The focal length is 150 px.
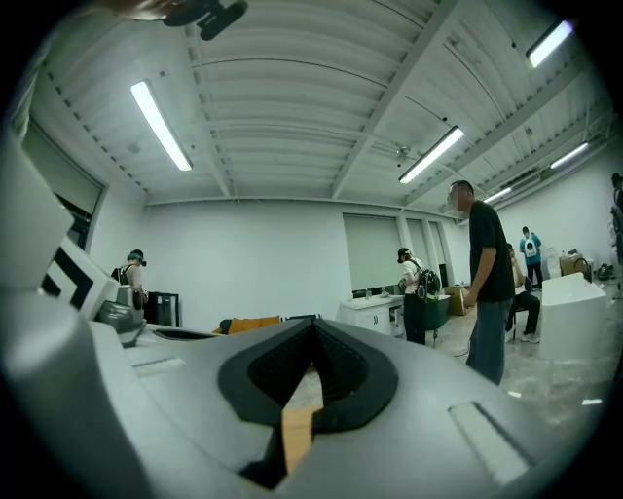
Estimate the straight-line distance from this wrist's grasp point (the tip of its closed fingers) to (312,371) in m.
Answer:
1.993

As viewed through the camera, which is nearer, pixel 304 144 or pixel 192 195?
pixel 304 144

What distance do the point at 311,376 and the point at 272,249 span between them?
183.2 cm

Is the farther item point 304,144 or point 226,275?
point 226,275

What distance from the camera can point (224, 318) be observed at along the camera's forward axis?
1891 millimetres

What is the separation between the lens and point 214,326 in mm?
1826

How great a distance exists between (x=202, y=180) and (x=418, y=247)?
15.269 feet

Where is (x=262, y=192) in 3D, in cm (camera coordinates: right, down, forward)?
(-84.6, -89.5, 233.8)

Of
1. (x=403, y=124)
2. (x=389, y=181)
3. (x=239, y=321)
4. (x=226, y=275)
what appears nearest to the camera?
(x=403, y=124)

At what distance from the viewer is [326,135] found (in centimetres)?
150.7

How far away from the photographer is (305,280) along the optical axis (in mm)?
2291

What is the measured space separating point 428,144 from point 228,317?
3.829 metres

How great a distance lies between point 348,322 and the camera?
6.608 feet

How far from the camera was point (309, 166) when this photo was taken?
1999 mm

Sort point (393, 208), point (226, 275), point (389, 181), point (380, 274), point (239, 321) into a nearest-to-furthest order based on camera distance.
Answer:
point (239, 321) → point (226, 275) → point (389, 181) → point (380, 274) → point (393, 208)

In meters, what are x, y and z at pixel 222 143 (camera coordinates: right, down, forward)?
(-1.090, -1.232, 1.410)

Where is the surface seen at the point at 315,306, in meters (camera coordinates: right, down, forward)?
(0.053, 0.955, 2.208)

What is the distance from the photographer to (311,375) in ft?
4.532

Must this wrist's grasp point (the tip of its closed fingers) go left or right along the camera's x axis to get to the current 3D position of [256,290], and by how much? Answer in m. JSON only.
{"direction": "left", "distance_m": 0.840}

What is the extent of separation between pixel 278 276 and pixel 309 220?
42.77 inches

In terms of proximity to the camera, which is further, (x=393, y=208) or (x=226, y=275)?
(x=393, y=208)

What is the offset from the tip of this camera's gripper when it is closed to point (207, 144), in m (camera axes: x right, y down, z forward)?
(-1.165, -1.183, 1.146)

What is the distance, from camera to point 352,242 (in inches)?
109.63

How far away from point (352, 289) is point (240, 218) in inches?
91.17

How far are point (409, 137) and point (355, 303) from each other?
2400 millimetres

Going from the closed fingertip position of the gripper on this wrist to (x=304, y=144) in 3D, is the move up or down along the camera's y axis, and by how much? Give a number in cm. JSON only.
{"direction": "up", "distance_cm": 130.5}

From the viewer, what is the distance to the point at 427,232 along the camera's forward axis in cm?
322.1
